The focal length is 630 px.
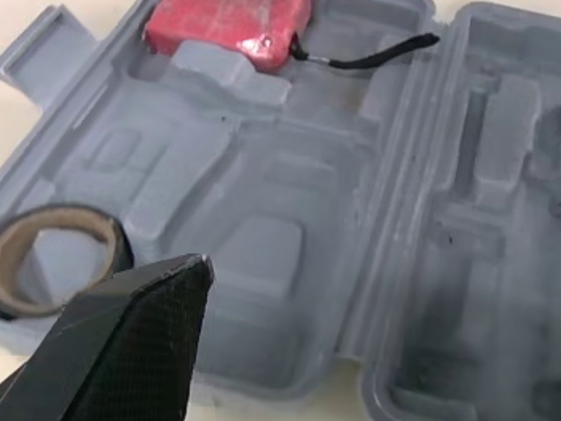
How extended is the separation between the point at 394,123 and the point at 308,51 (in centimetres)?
6.2

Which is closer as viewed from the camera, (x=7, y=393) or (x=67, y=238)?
(x=7, y=393)

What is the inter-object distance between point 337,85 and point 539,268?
11.0cm

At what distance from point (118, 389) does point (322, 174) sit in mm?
165

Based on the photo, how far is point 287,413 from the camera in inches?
6.63

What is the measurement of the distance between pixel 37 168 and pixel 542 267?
0.577 feet

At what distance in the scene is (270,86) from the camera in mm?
255

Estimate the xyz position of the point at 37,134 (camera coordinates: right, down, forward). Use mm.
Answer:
(-83, -26, 231)

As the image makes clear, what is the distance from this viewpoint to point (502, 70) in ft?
0.84

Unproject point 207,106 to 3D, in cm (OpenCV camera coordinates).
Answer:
(-2.8, -4.1, 25.2)

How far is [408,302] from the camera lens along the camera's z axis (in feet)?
0.62

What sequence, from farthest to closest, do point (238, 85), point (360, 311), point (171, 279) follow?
1. point (238, 85)
2. point (360, 311)
3. point (171, 279)

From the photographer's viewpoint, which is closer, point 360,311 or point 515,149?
point 360,311

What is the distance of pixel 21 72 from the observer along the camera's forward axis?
237mm

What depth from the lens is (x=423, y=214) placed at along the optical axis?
8.01 inches

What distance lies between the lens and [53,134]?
235mm

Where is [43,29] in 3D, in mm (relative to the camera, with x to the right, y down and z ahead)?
(-85, -66, 242)

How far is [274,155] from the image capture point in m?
0.23

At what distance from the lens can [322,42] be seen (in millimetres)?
277

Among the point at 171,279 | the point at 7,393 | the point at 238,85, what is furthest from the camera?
the point at 238,85

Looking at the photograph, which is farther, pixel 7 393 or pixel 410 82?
pixel 410 82

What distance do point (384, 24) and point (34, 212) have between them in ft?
0.54

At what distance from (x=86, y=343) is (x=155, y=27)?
217mm
